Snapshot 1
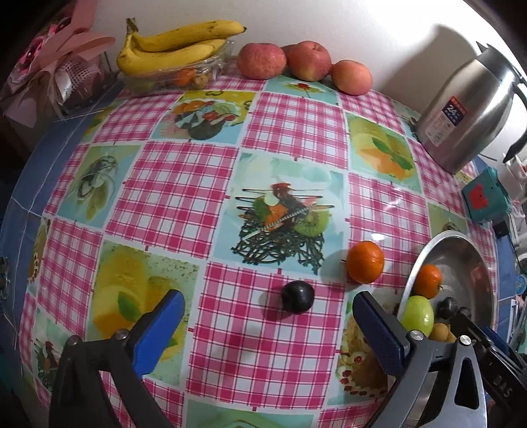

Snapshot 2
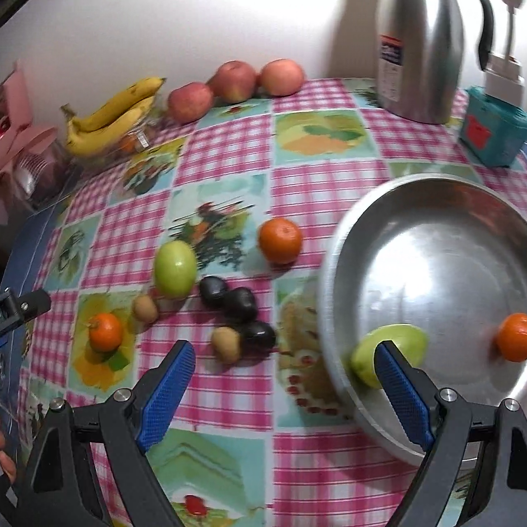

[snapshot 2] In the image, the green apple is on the left.
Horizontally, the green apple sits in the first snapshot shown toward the right.
